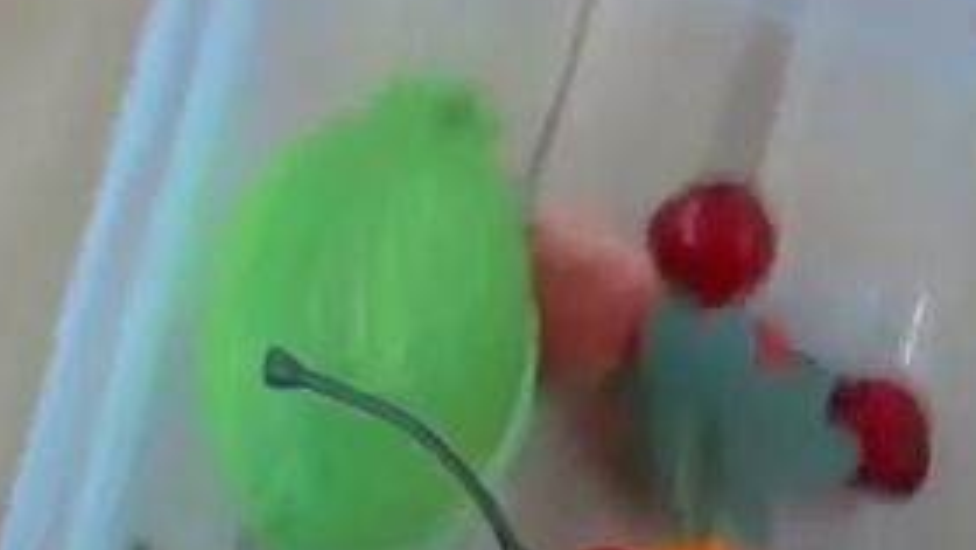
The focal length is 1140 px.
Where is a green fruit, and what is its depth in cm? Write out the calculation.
Location: (365, 355)
Opposite edges: (201, 332), (533, 332)
Size in pixels = 533 - 201 = 332 px
Actual size ≈ 4.6 cm
Distance from the camera = focal length · actual size / size in pixels = 1140 · 4.6 / 332 = 15.8 cm
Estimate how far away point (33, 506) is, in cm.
17.6
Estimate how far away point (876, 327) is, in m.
0.24
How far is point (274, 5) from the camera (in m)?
0.21
